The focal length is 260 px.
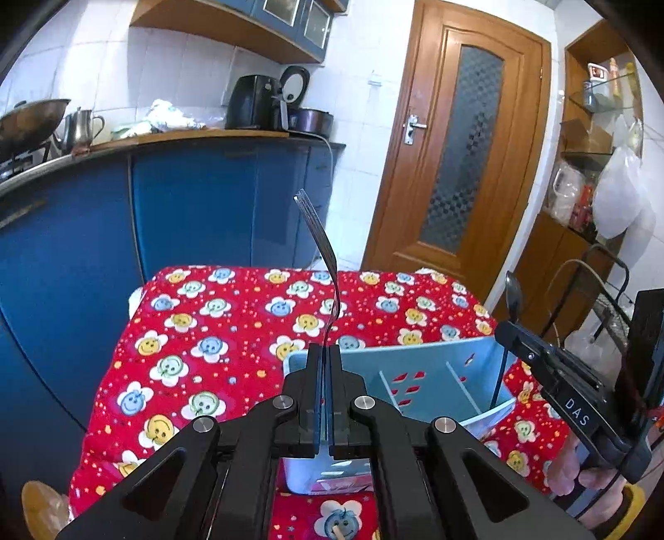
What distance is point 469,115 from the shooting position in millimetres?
1000

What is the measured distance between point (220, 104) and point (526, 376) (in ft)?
5.006

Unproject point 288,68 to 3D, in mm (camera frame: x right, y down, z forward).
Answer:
(-207, -1171, 1014)

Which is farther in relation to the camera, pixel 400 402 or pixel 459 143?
pixel 459 143

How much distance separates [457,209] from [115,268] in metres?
1.539

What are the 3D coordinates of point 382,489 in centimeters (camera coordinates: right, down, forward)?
(1.3, 4.8, 4.5)

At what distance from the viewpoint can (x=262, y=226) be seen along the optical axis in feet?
3.172

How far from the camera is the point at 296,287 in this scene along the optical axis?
1.254 feet

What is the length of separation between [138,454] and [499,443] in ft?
1.154

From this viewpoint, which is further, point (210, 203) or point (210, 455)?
point (210, 203)

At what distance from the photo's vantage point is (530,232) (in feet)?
3.450

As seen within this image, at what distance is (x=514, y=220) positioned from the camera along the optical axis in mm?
1153

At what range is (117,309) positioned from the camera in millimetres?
459

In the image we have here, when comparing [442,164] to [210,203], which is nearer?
[210,203]

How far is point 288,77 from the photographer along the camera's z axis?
1.058 m

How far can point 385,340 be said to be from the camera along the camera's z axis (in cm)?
31.6

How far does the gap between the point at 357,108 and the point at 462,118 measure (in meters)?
0.605

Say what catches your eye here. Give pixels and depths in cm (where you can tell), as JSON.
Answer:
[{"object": "fork", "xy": [322, 249]}, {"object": "caddy", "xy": [432, 366], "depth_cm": 18.0}]
